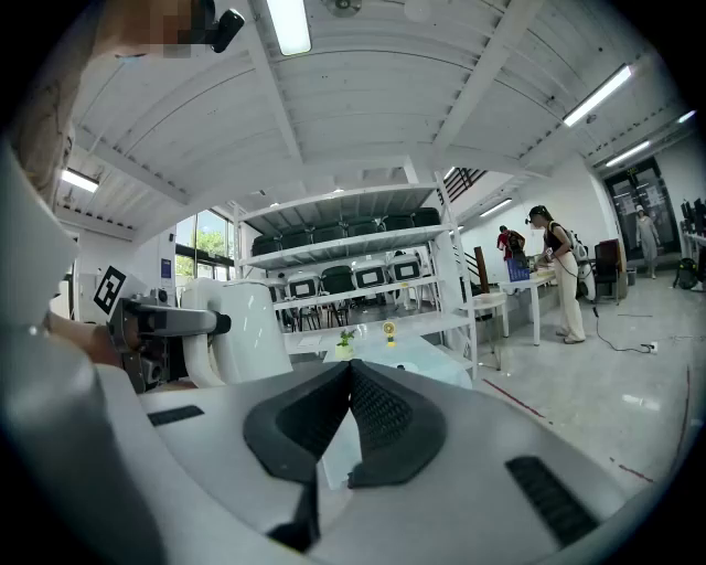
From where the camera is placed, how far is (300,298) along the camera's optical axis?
1.449m

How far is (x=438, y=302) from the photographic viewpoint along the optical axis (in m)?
1.888

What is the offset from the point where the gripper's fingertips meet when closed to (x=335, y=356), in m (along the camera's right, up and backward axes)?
(-0.103, -0.419, -0.853)

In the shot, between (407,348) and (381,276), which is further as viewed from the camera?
(381,276)

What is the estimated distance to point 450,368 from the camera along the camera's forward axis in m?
0.593

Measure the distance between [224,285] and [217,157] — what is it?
101.08 inches

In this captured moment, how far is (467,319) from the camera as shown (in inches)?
51.17

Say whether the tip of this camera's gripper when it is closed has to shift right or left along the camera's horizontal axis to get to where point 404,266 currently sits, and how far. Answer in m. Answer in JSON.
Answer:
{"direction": "right", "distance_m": 0.467}

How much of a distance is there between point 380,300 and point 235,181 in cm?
584.7

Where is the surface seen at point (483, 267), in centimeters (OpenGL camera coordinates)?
(336.9, 31.2, -369.5)

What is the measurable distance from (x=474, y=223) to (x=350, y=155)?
512.8cm

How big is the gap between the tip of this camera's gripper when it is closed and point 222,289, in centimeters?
22.9

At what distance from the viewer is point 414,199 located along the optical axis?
64.59 inches

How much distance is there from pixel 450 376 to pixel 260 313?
2.248ft

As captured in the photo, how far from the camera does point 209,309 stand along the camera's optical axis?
0.187 m

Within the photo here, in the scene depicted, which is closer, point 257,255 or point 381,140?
point 257,255

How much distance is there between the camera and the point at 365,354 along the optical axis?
36.86 inches

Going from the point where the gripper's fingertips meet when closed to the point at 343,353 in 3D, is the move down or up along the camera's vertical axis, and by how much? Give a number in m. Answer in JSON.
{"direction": "down", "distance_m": 0.387}

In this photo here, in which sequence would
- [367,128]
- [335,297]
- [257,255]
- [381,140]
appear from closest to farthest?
[335,297] < [257,255] < [367,128] < [381,140]

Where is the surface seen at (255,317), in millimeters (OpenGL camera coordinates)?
(-160, -61, -245)

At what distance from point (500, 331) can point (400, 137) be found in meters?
3.112

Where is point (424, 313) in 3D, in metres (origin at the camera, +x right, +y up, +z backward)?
(0.834, -0.409, -1.877)

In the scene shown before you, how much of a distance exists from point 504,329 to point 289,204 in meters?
3.064

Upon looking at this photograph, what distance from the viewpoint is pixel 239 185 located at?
1.985 metres

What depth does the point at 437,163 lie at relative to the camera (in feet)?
6.554

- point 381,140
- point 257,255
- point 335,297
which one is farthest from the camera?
point 381,140

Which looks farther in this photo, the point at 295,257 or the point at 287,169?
the point at 287,169
